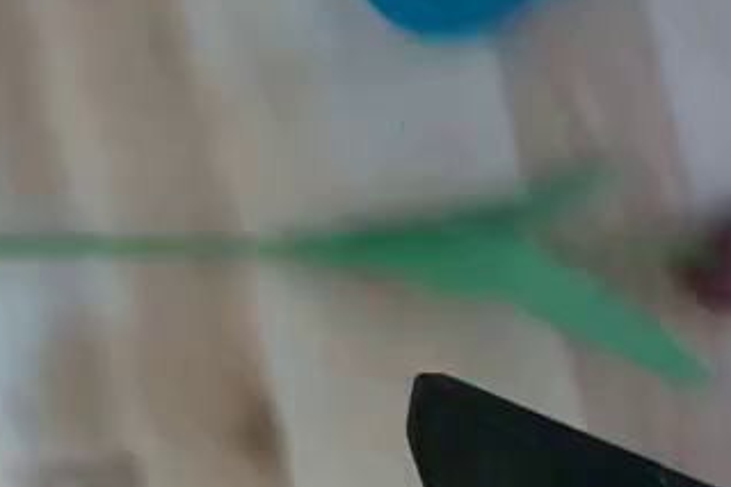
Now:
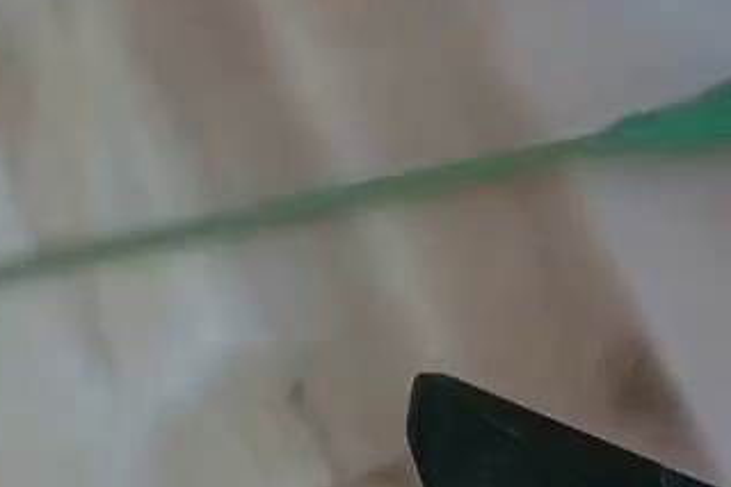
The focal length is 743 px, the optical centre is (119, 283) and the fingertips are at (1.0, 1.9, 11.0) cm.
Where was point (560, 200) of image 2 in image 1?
[239, 283]
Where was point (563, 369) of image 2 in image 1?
[210, 410]
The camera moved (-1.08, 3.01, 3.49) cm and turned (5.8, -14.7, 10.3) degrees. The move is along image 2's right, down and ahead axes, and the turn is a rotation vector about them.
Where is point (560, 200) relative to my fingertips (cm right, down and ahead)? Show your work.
Match in image 1: (239, 283)
Lens distortion: small
With the camera's turn undone = (239, 283) rotated by (-5.8, 14.7, -10.3) degrees = (453, 320)
Disparity in y = 320 − 200 = 120 px
Pixels from centre = 320 − 283 = 37 px
Depth = (focal length × move down − pixels from centre × move ahead) ÷ disparity = (743 × 3.01 − 37 × 3.49) ÷ 120 = (2236.43 − 129.13) ÷ 120 = 2107.3 ÷ 120 = 17.6 cm
Right of the camera ≈ 10.6 cm
Down from the camera ≈ -2.0 cm
From the fingertips = (right, down, depth) − fingertips = (10.6, -2.0, 17.6) − (1.0, 1.9, 11.0) = (9.6, -3.9, 6.6) cm
If I closed now, would that point be between the fingertips? no
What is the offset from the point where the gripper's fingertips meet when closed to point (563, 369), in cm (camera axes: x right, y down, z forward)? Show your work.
Match in image 1: (210, 410)
Lens distortion: small
With the camera's turn undone = (210, 410) rotated by (-5.8, 14.7, -10.3) degrees = (449, 463)
Disparity in x = 449 − 563 = -114 px
Pixels from centre = 449 − 119 = 330 px
Depth = (focal length × move right − pixels from centre × move ahead) ÷ disparity = (743 × (-1.08) − 330 × 3.49) ÷ (-114) = (-802.44 − 1151.7) ÷ (-114) = -1954.14 ÷ (-114) = 17.1 cm
Right of the camera = (x − centre x) × depth ÷ focal length = (563 − 119) × 17.1 ÷ 743 = 10.2 cm
Down from the camera = (y − centre y) × depth ÷ focal length = (369 − 283) × 17.1 ÷ 743 = 2.0 cm
From the fingertips = (right, down, depth) − fingertips = (10.2, 2.0, 17.1) − (1.0, 1.9, 11.0) = (9.2, 0.1, 6.1) cm
If I closed now, would that point be between the fingertips? no
